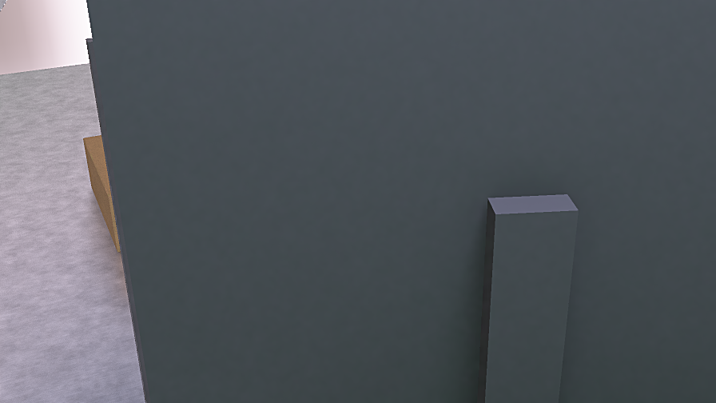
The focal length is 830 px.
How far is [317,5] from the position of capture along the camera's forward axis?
0.504m

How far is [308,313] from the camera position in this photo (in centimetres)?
59.8

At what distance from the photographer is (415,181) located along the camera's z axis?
55.8 cm

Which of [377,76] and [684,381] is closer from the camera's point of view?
[377,76]

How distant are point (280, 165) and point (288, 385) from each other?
18.0 cm

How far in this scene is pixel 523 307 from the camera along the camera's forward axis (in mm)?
576

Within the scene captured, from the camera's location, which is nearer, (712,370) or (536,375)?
(536,375)

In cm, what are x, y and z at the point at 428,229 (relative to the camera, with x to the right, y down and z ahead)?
(4.9, 2.0, 57.5)

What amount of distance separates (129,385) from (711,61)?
6.369ft

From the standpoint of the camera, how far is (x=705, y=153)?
0.563m

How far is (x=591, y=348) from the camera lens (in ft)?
2.058

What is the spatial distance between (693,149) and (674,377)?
0.191 metres

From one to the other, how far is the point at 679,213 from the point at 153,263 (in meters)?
0.368

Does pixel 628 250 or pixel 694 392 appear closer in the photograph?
pixel 628 250

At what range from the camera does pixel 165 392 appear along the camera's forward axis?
0.620 meters

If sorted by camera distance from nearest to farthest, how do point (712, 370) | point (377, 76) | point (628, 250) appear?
point (377, 76)
point (628, 250)
point (712, 370)

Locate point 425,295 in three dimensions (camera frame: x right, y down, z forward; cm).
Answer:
(4.9, 6.8, 59.8)

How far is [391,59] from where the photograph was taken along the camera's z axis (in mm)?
521

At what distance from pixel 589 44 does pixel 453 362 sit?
25.3 cm

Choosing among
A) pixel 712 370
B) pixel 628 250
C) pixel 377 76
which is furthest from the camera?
pixel 712 370

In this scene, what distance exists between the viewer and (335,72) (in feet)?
1.714

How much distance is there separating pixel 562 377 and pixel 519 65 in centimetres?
25.2

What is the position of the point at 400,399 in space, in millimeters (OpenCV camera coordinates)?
(33, 152, 637)
